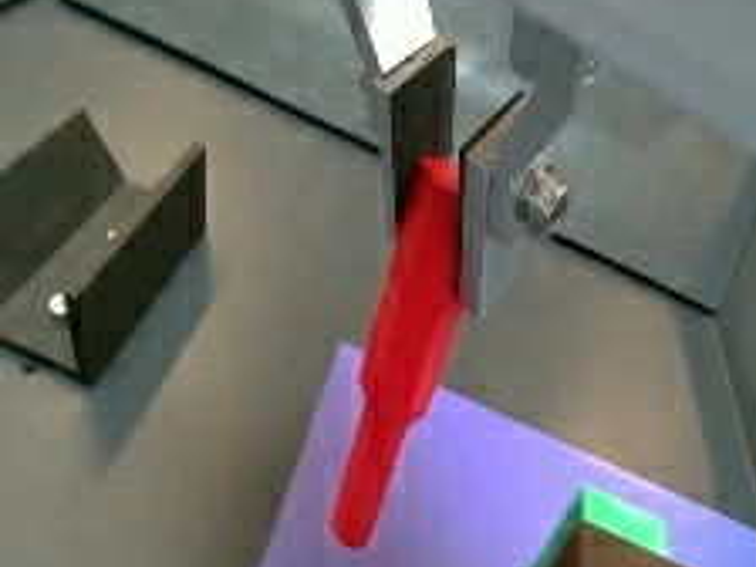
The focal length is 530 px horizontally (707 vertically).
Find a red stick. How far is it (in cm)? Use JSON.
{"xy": [420, 315], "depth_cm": 14.9}
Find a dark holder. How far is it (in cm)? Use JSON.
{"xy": [82, 210], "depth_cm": 32.0}
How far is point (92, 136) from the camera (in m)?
0.332
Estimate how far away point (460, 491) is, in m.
0.234
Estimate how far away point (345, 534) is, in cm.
18.4
